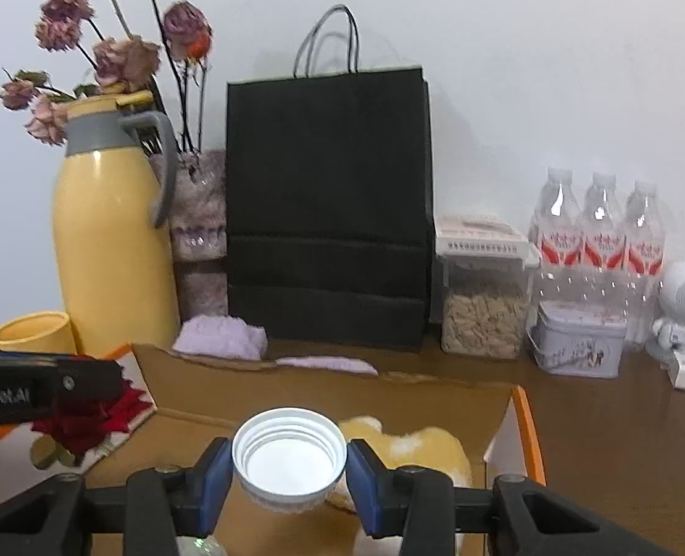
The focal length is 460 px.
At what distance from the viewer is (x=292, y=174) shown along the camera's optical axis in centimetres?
54.2

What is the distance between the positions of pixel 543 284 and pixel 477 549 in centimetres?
38.8

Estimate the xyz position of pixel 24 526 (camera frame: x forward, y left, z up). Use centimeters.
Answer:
(6.2, 6.0, -4.6)

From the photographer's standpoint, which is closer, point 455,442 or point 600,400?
point 455,442

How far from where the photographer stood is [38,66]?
28.32 inches

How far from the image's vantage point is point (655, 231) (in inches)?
19.50

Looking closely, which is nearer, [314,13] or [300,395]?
[300,395]

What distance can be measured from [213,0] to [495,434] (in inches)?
27.43

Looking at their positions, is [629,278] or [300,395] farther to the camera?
[629,278]

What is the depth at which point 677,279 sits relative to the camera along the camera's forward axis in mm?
485

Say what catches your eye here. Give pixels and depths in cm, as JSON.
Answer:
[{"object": "white bottle cap", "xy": [290, 458], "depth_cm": 14.0}, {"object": "yellow plush toy", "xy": [424, 449], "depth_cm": 25.6}]

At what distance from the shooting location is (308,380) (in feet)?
1.130

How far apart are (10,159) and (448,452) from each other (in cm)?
102.0

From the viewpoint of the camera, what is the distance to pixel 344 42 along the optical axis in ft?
1.929

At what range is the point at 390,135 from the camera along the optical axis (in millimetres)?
492

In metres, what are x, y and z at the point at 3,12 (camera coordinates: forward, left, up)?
(0.706, 0.733, 0.647)

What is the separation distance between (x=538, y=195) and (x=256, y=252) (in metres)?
0.379

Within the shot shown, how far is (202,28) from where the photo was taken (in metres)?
0.450
